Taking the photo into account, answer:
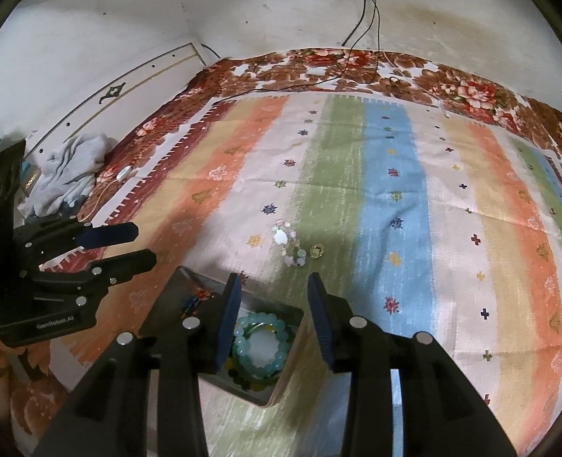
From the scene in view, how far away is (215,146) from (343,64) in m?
0.676

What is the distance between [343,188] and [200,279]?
254 mm

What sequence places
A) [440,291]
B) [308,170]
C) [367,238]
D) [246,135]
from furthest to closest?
[246,135]
[308,170]
[367,238]
[440,291]

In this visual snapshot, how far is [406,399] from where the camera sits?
0.048 m

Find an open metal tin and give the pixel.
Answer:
[289, 359]

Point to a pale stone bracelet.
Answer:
(289, 241)

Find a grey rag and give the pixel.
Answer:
(69,171)

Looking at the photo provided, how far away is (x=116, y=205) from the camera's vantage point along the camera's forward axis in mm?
419

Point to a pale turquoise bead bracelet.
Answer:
[263, 346]

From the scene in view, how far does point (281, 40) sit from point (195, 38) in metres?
0.514

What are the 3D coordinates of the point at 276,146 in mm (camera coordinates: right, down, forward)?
(-8, -170, 451)

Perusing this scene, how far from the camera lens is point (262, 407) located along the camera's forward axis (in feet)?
0.432

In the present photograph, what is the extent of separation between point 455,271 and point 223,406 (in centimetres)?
32.5

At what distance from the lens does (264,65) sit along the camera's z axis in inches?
32.30

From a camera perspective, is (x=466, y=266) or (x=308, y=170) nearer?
(x=466, y=266)

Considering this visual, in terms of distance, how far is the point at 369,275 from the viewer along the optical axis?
0.255 m

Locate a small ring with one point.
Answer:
(316, 249)

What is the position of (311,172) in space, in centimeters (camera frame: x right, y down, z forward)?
(5.3, -9.8, 38.7)

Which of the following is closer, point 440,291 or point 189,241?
point 440,291

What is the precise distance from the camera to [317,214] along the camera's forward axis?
0.328 meters

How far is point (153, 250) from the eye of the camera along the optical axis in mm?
320

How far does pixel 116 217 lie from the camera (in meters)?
0.395
